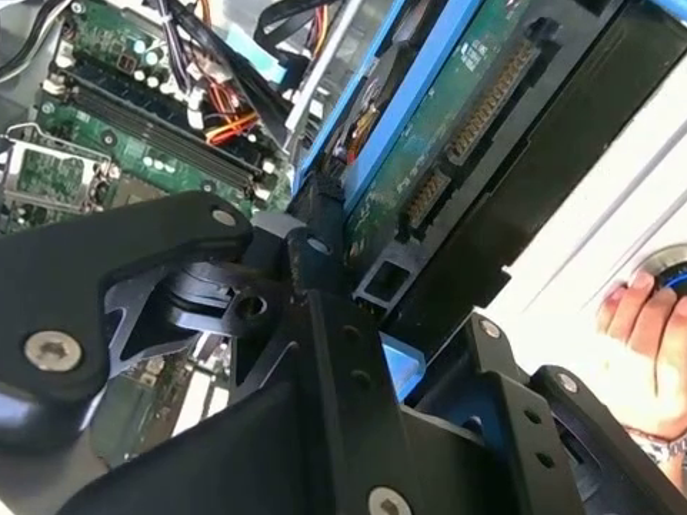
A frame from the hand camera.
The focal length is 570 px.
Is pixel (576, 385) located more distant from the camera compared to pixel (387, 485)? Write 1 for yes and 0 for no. 1
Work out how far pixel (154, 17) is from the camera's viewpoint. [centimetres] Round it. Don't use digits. Thirty-six centimetres.
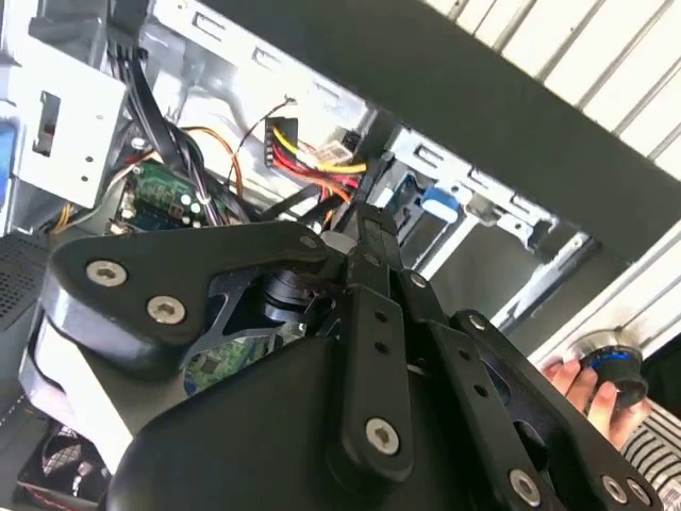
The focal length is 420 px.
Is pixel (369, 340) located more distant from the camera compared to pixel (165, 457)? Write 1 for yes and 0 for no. 1
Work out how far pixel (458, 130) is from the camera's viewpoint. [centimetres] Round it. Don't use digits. Fifteen centimetres.
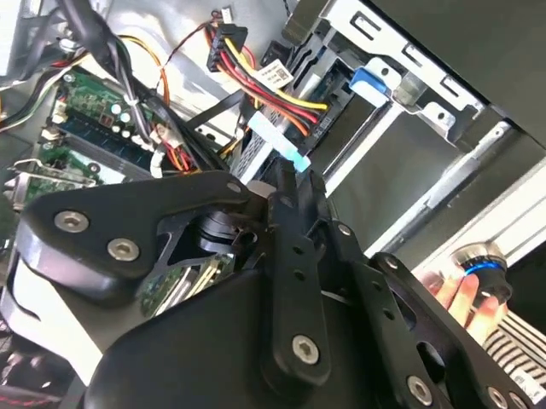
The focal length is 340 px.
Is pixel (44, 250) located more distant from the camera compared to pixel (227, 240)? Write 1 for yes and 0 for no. 0
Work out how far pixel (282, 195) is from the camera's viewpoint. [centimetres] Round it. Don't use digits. Twelve centimetres.
